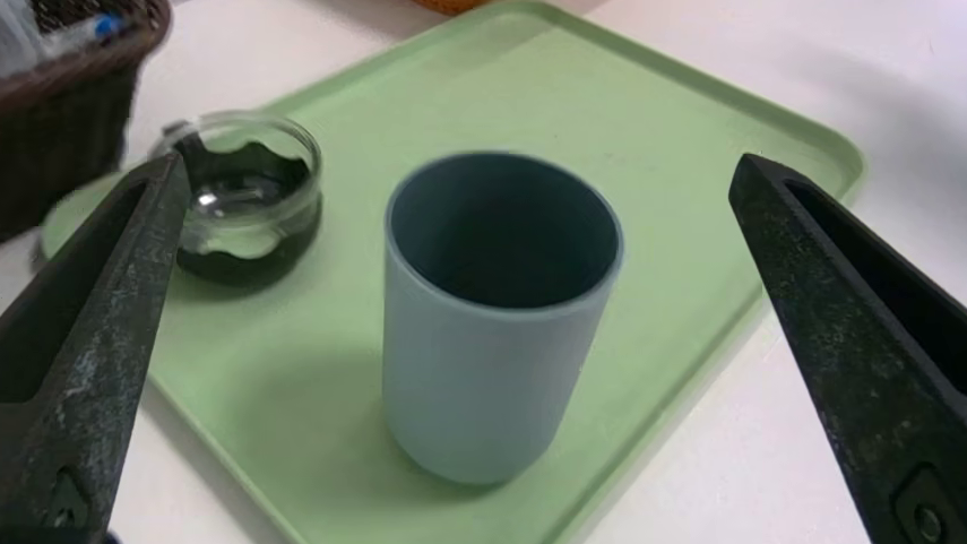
Operator: What's the minimum gripper opening that fits around the cup at x=503, y=231, in centimetres? Round it.
Robot: Roughly 6 cm
Operator: Give the true size of the cup at x=503, y=231 along its longest axis. I need it in centimetres. Round it.
Robot: Roughly 11 cm
Operator: Let me know the depth of the cup at x=503, y=231. I need it in centimetres. Round it.
Robot: Roughly 25 cm
